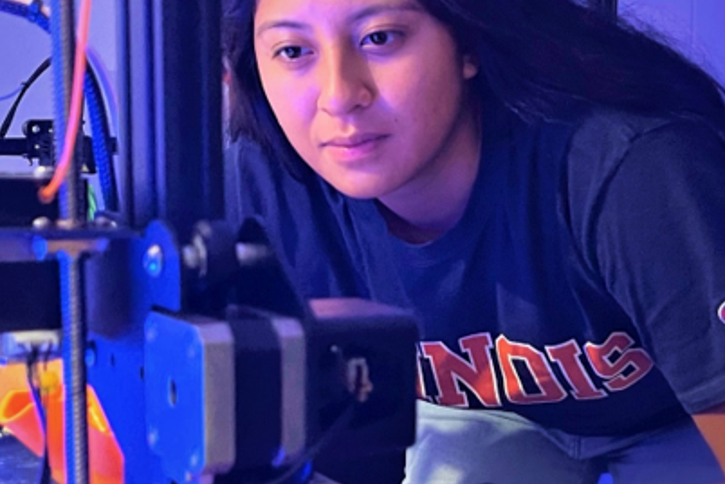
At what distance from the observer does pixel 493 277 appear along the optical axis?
106cm

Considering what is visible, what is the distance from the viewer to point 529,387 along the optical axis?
1.10m

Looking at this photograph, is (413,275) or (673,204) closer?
(673,204)

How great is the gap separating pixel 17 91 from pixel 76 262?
158 cm

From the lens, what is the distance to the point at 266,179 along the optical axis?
46.1 inches

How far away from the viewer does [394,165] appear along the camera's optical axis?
984 millimetres

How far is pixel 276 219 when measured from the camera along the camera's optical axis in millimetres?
1183

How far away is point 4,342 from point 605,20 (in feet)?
2.67

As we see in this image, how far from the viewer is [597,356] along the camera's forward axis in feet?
3.42

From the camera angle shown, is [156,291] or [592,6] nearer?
[156,291]

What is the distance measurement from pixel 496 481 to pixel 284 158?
0.45 metres

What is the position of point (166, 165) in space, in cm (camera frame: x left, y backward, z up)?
(8, -44, 3)

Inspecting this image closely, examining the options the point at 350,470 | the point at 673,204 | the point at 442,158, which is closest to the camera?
the point at 673,204

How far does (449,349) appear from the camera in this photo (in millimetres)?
1112

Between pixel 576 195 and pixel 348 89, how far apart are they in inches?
8.9

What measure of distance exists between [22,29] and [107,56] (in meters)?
0.88

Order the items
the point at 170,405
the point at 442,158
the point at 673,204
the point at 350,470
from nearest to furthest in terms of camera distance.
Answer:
the point at 170,405, the point at 673,204, the point at 442,158, the point at 350,470

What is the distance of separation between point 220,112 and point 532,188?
580 millimetres

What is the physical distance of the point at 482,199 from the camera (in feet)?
3.40

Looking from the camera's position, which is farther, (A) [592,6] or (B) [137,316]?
(A) [592,6]

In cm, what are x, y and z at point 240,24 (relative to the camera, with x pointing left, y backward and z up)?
(12, -101, 21)

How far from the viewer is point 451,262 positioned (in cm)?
106

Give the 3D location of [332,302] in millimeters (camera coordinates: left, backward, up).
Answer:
(13, -453, -26)
